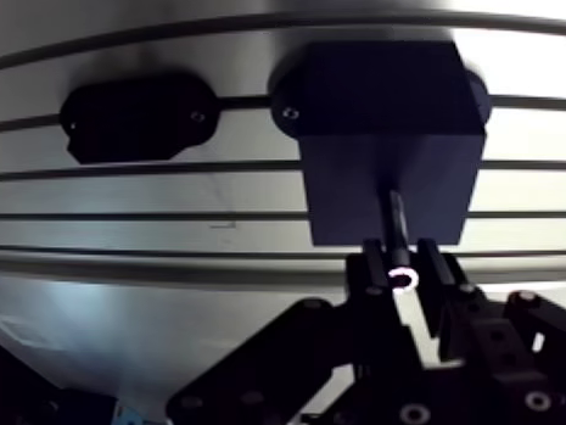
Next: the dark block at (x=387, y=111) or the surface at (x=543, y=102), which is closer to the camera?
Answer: the dark block at (x=387, y=111)
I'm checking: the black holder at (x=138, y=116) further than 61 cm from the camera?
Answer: no
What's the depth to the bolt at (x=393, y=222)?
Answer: approximately 7.3 in
